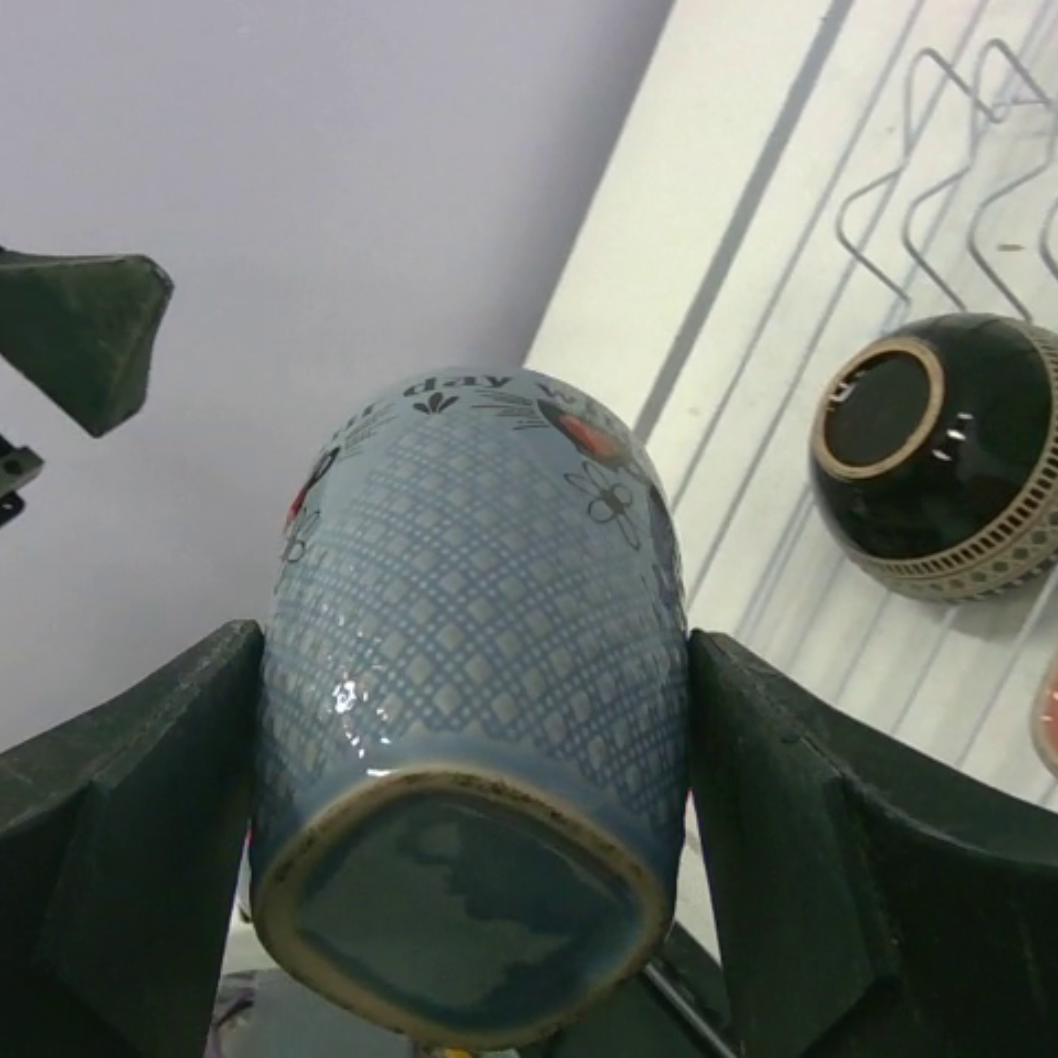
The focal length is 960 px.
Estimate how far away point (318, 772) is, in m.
0.11
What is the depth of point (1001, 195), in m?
0.44
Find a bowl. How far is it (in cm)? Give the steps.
Location: (970, 424)
Endpoints: (966, 314), (966, 600)
Apparent span = 600 − 314 = 286 px
True span ≈ 10.3 cm
Depth = focal length × true span / apparent span = 960 × 10.3 / 286 = 34.6 cm
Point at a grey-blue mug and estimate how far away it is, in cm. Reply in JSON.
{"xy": [470, 770], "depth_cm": 10.0}
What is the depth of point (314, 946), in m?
0.11
